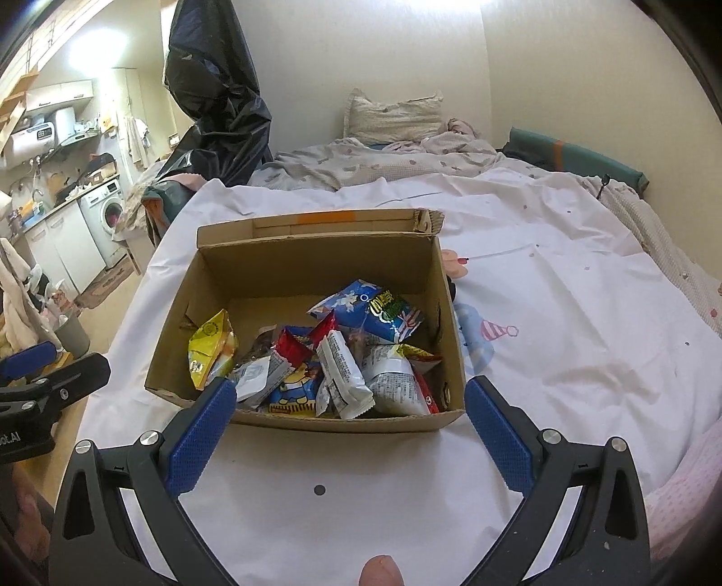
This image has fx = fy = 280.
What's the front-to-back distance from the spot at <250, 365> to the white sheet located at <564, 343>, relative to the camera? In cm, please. 5
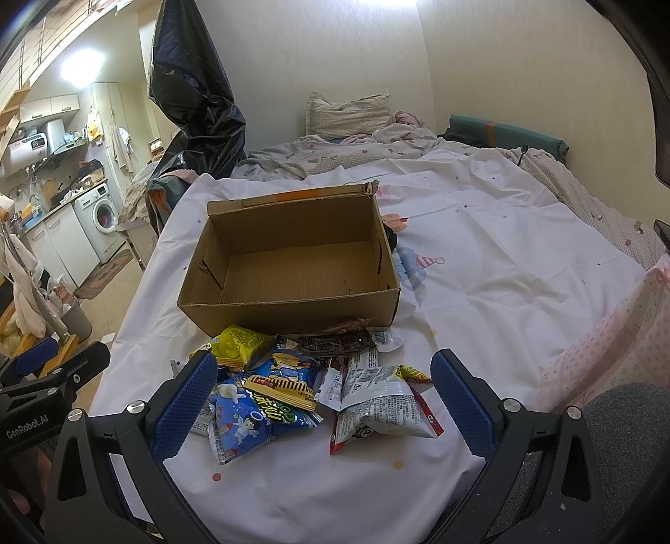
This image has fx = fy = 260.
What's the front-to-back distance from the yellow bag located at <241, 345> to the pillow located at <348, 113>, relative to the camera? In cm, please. 117
